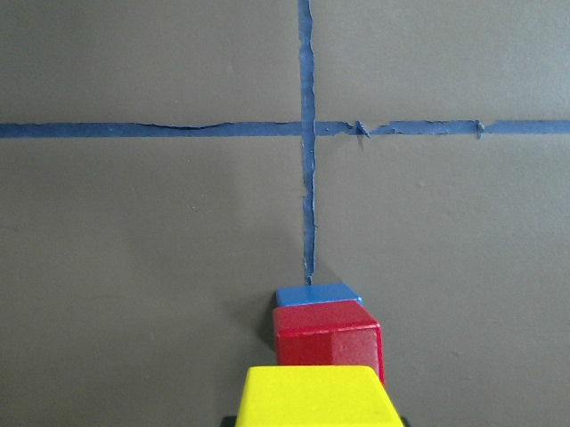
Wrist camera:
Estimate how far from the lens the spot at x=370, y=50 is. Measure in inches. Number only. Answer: 11.6
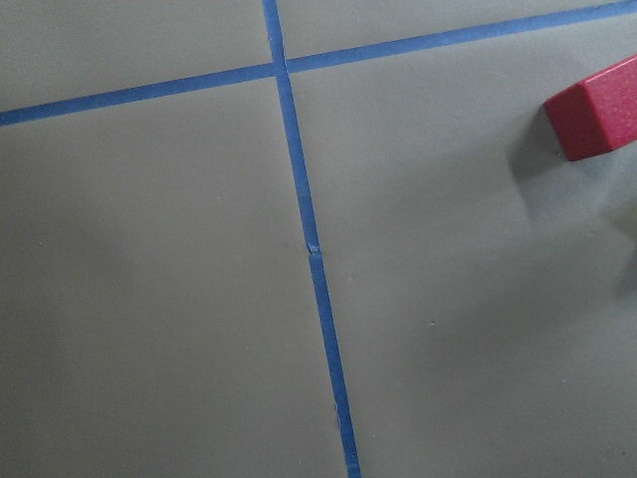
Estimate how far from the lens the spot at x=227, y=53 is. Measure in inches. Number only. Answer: 13.0
